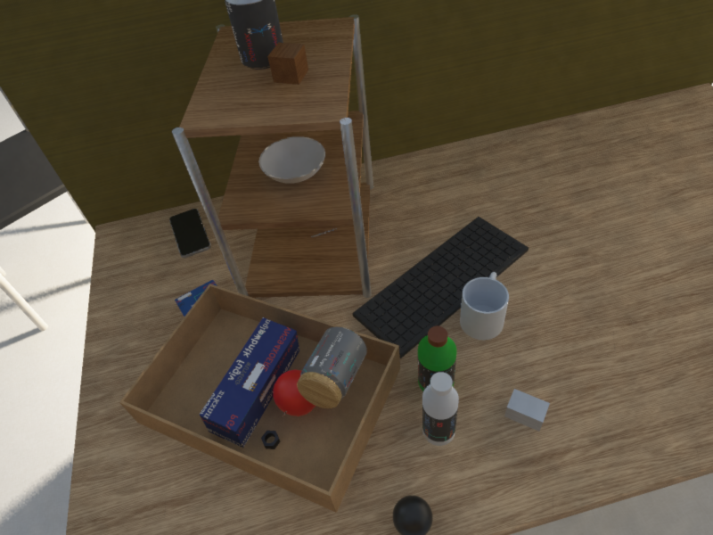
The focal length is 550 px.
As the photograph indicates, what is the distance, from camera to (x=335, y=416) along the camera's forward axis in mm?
907

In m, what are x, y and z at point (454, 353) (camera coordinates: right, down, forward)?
(0.151, 0.133, 0.848)

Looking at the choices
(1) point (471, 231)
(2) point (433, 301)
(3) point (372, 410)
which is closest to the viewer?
(3) point (372, 410)

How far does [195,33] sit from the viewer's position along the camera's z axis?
3.328ft

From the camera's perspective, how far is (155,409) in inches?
37.23

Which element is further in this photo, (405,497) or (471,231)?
(471,231)

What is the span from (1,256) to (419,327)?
1967 mm

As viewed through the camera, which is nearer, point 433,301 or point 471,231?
point 433,301

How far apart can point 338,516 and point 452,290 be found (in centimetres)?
44.9

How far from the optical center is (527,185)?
122.9cm

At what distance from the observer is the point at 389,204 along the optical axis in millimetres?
1230

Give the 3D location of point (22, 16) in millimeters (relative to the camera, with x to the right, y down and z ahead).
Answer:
(-565, -424, 925)

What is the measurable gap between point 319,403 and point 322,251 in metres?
0.382

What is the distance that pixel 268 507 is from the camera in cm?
82.4

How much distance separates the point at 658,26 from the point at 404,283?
858 mm

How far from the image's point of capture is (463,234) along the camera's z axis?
3.698 ft

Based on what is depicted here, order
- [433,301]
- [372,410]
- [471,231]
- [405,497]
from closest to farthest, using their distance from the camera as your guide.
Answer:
[405,497] < [372,410] < [433,301] < [471,231]

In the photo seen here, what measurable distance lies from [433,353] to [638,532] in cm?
93.3

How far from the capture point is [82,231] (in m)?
2.253

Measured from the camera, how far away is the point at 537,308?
1.014 meters

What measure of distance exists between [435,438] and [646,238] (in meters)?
0.617

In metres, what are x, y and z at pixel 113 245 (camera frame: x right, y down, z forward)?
(-0.544, -0.049, 1.225)

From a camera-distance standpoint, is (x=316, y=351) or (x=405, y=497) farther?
(x=316, y=351)
